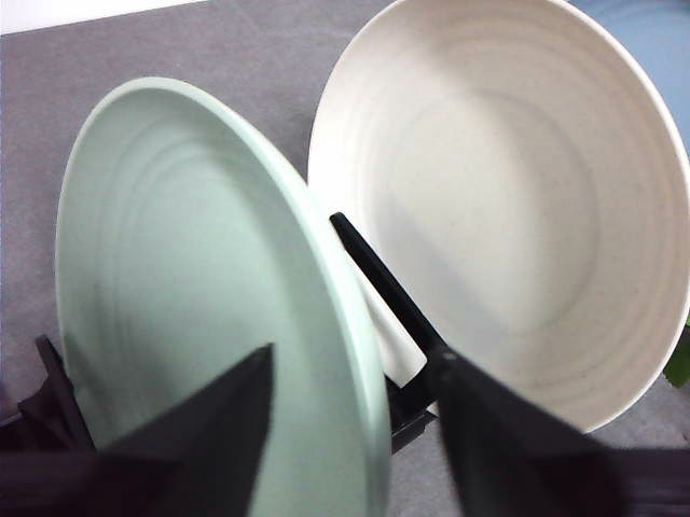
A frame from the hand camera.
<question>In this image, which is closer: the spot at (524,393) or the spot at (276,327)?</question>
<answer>spot at (276,327)</answer>
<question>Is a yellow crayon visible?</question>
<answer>No.</answer>
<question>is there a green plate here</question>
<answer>Yes.</answer>
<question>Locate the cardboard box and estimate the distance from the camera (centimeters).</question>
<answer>Cardboard box not visible.</answer>
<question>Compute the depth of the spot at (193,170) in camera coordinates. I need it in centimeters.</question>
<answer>18.6</answer>
